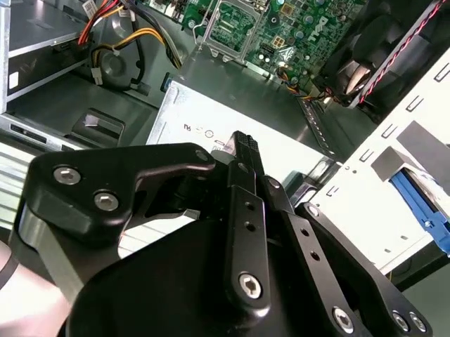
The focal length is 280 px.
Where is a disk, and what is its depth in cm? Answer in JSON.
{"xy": [418, 204], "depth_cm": 31.3}
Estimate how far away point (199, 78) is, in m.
0.218
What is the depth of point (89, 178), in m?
0.075
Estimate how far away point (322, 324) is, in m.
0.063
